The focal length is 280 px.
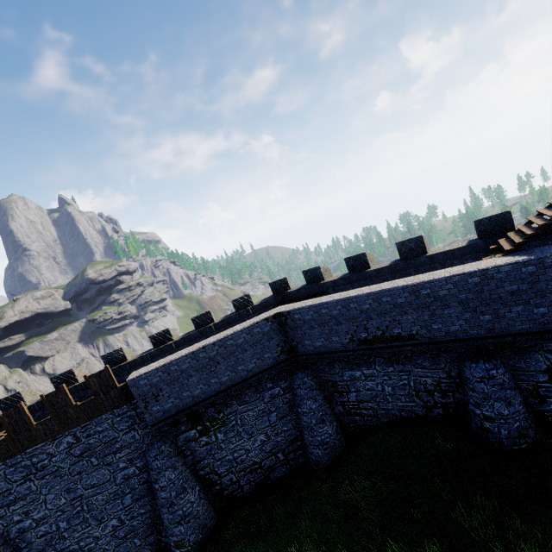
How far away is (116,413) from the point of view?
1393cm

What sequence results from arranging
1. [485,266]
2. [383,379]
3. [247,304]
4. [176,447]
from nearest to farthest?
[485,266] → [383,379] → [176,447] → [247,304]

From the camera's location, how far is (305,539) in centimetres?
1092

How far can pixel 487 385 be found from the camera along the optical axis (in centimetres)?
1043

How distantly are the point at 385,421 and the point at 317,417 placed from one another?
3.45 meters

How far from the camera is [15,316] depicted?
76.0m

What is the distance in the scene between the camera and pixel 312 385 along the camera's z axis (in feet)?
49.4

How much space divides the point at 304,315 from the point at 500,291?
7.87 m

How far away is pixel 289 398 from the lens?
15.8m

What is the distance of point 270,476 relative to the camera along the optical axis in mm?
15758

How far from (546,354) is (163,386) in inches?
636

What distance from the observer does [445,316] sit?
35.3ft

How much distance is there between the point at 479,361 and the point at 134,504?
17.9 meters

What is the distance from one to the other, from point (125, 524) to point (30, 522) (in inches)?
169

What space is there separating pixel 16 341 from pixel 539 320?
4196 inches

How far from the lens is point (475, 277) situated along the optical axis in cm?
988

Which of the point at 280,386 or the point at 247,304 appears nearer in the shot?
the point at 280,386

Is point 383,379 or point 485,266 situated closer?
point 485,266

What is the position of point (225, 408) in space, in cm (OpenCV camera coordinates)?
(-271, 712, 1484)

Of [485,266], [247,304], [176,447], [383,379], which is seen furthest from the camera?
[247,304]

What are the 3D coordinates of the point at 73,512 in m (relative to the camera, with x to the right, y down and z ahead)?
(-10.05, 11.77, 13.72)

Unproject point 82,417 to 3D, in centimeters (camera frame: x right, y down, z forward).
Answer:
(-948, 690, 1351)

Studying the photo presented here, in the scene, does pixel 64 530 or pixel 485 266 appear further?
pixel 64 530
